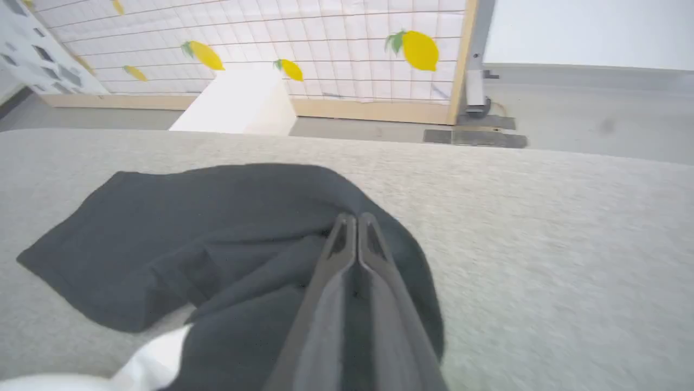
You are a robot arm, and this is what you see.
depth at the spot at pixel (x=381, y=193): 186 mm.
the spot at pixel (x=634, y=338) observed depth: 118 mm.
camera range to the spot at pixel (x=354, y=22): 547 mm.
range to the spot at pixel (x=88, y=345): 151 mm.
